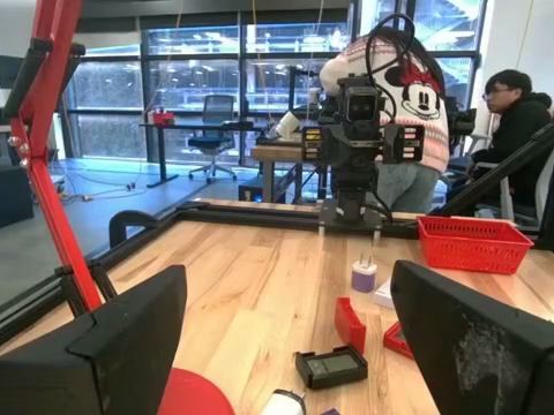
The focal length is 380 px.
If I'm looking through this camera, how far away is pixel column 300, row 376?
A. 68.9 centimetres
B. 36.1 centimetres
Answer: B. 36.1 centimetres
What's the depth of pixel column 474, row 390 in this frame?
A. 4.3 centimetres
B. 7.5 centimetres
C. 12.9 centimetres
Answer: B. 7.5 centimetres
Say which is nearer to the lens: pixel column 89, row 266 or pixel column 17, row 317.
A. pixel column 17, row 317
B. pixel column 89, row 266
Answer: B. pixel column 89, row 266
